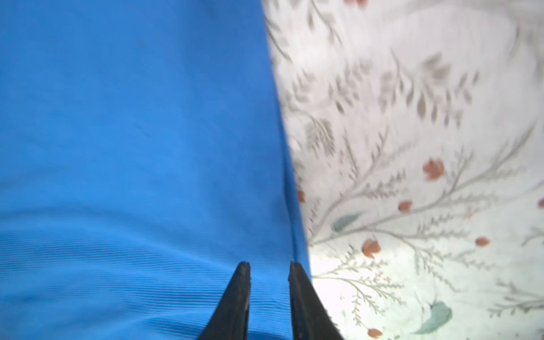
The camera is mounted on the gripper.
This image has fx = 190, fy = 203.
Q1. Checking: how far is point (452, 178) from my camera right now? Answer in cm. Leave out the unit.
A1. 11.0

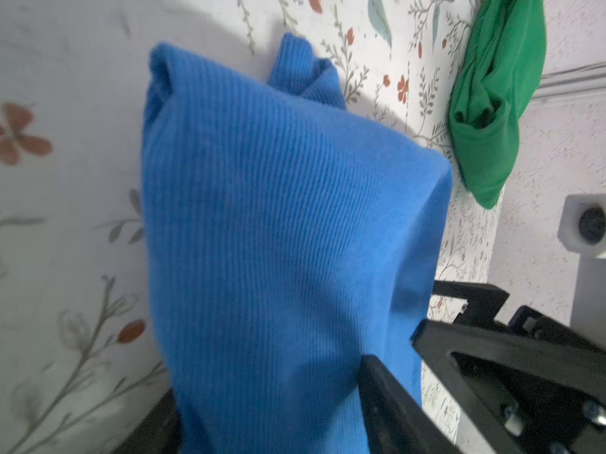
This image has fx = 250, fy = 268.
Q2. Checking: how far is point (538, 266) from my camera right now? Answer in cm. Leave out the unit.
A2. 54.2

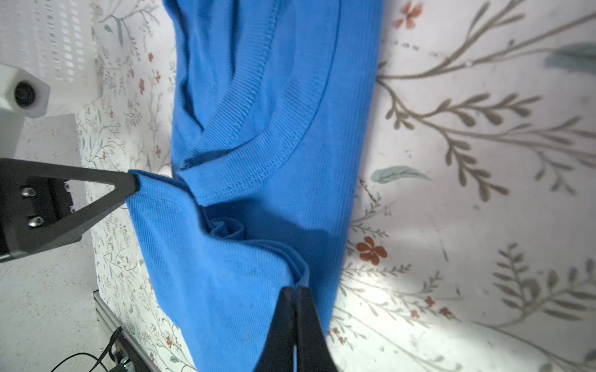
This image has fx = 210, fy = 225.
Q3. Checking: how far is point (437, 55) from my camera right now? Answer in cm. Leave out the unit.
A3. 8.4

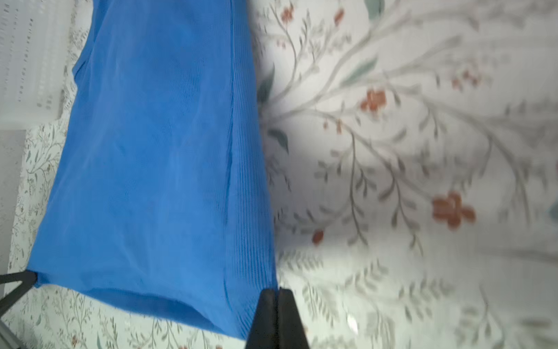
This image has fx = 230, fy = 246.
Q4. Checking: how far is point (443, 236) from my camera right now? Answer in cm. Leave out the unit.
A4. 12.8

